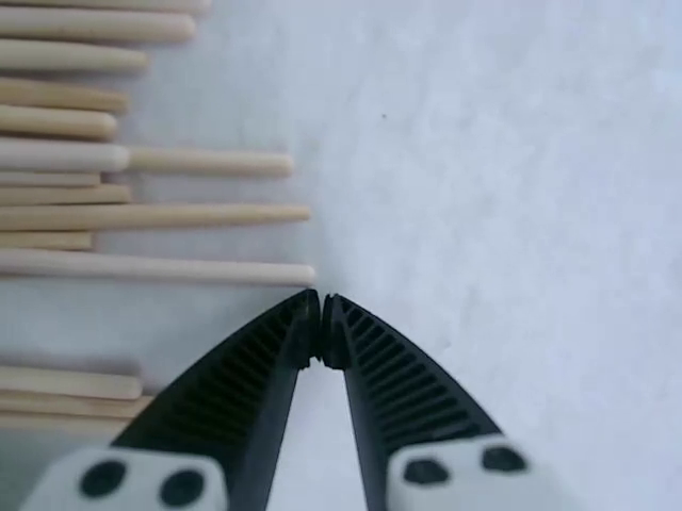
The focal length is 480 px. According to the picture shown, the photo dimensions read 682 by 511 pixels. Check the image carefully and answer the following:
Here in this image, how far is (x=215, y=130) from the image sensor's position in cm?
11.9

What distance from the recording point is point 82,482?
0.068m

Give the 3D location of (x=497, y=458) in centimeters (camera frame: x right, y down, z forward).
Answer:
(2.5, 3.2, 7.4)

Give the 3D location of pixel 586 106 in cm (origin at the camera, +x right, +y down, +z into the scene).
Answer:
(6.7, -3.8, 13.0)

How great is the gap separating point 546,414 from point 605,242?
2.15 inches

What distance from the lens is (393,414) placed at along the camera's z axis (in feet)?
0.287

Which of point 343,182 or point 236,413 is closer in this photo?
point 236,413

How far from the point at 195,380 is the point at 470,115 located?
9.3 centimetres

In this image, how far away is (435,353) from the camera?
139 millimetres

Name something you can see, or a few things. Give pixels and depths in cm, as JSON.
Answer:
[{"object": "chopsticks", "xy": [139, 213], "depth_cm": 11.7}]

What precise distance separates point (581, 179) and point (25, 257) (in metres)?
0.143

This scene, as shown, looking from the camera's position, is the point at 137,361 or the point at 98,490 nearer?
the point at 98,490

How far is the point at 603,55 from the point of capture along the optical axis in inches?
5.05

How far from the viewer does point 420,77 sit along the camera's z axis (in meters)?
0.123

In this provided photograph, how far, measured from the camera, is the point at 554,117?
13.0 centimetres

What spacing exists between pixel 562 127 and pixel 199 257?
0.102 m

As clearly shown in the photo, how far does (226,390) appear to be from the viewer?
93mm
